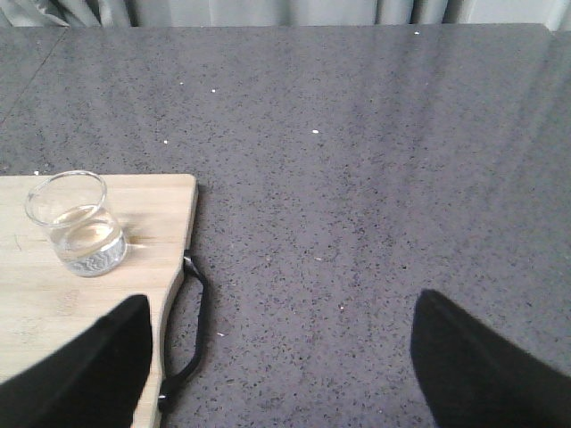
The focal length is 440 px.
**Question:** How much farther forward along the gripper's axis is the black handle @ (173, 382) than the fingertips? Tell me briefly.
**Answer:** Approx. 11.0 centimeters.

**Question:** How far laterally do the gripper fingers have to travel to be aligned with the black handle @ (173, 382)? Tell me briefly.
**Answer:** Approximately 6.8 centimeters to the left.

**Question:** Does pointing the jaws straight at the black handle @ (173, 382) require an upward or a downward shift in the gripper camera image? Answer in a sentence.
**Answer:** Shift down.

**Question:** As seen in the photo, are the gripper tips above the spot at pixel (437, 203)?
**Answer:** No.

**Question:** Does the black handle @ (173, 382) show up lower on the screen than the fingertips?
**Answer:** Yes.

